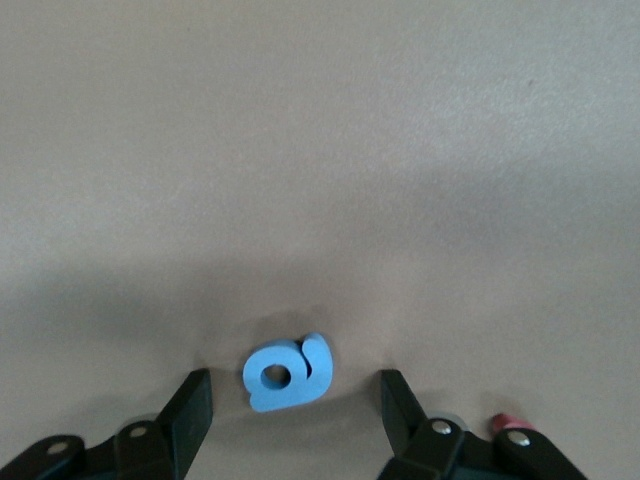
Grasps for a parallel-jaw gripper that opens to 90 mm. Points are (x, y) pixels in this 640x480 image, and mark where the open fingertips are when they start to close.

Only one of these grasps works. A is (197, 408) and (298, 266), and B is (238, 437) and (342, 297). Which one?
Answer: B

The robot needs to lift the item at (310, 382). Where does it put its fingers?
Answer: [[277, 310], [302, 425]]

